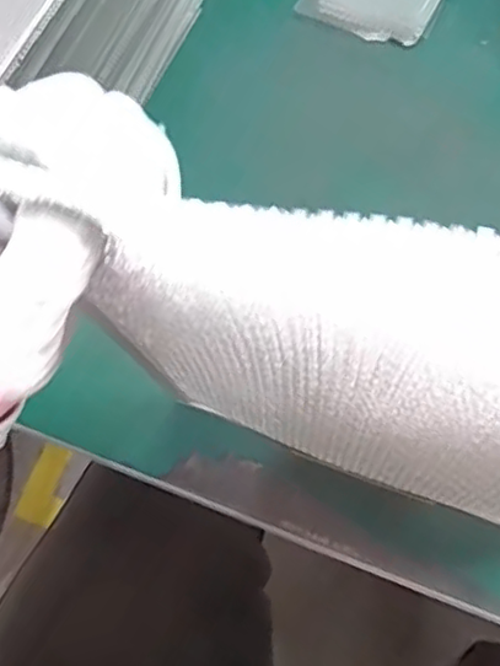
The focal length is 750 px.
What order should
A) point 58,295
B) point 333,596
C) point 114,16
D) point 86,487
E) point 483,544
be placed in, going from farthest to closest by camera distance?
point 333,596, point 86,487, point 114,16, point 483,544, point 58,295

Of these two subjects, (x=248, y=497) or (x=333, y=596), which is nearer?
(x=248, y=497)

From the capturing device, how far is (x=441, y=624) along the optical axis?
3.474ft

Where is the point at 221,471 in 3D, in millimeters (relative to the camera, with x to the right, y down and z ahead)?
(-18, 87, 482)

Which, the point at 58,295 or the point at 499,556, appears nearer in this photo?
the point at 58,295

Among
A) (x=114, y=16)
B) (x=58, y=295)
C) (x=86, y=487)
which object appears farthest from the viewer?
(x=86, y=487)

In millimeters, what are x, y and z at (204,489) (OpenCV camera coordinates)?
(-28, 97, 474)

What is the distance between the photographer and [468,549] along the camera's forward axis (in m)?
0.46

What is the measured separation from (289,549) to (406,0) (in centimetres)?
77.2

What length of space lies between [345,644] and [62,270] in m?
1.01

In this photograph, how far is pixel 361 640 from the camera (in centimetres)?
108.5

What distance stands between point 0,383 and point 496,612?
0.35 m

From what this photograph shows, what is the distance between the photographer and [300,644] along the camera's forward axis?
109.7 cm

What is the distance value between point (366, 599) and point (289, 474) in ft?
2.27

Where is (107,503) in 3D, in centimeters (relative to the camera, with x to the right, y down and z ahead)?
(-12.7, 15.1, 68.4)

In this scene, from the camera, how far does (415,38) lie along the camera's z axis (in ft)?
2.00

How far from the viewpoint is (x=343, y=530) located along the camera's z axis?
0.47m

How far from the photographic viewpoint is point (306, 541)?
0.47m

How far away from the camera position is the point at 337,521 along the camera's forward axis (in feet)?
1.56

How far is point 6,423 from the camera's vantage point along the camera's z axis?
11.68 inches

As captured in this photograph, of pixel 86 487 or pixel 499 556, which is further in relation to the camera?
pixel 86 487

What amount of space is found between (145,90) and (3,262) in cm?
42.9

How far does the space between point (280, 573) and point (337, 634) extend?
0.12m
